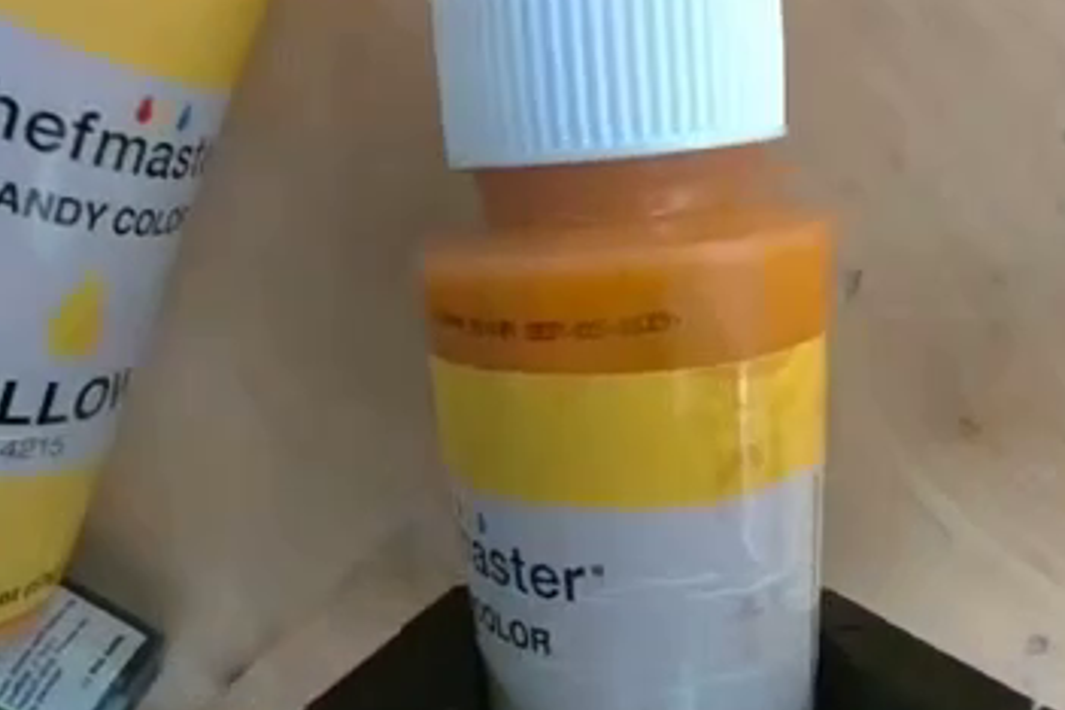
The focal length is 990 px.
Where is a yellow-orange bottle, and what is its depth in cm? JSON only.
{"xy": [626, 311], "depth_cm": 7.2}
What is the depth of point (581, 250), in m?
0.072
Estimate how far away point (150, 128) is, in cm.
7.5
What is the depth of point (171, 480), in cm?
11.2
